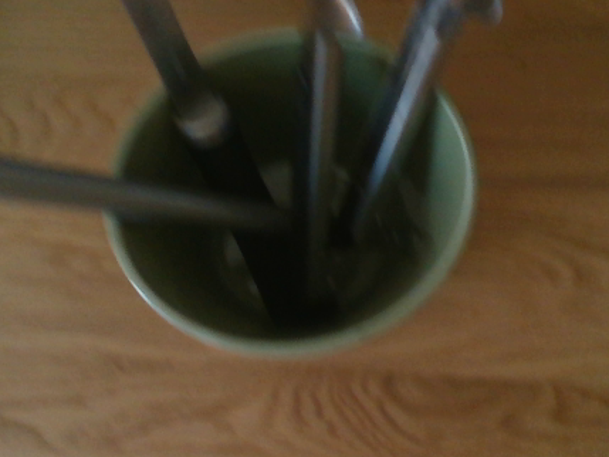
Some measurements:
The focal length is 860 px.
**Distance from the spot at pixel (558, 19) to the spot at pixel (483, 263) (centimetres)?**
around 13.9cm

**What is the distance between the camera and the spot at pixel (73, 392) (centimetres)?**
around 42.6cm

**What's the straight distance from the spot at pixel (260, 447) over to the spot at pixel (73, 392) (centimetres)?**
around 9.5cm

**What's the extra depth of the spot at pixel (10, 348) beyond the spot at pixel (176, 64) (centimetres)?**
around 15.6cm

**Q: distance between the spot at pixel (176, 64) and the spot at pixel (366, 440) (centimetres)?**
around 22.6cm

